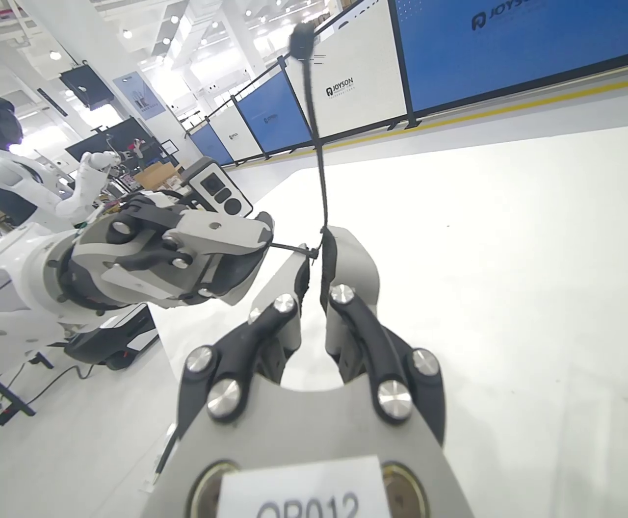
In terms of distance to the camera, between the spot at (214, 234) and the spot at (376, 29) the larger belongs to the spot at (376, 29).
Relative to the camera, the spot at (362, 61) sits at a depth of 2.09 m.
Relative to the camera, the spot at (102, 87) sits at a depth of 3.64 m.
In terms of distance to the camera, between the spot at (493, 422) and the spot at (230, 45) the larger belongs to the spot at (230, 45).
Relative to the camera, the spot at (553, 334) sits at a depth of 0.17 m.
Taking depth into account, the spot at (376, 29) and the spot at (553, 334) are 2.57 m apart.
